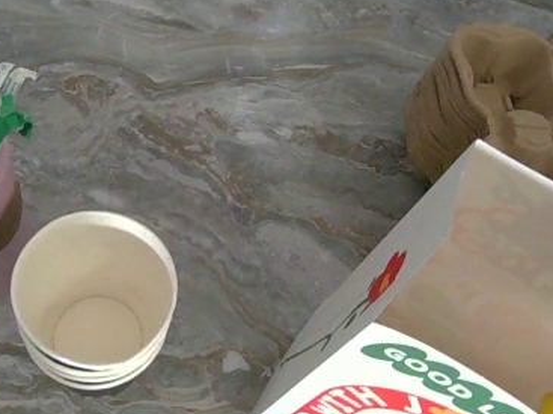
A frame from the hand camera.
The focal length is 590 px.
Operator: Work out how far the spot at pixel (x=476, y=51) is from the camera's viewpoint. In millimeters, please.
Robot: 522 mm
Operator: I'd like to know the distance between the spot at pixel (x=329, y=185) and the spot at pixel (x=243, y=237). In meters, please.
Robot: 0.104 m
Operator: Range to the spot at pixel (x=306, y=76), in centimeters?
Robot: 63.3 cm
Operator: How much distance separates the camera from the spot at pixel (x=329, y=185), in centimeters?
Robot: 57.2 cm
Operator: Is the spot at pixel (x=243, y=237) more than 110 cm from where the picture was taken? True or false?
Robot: false
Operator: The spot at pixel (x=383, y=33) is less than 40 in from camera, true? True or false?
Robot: true
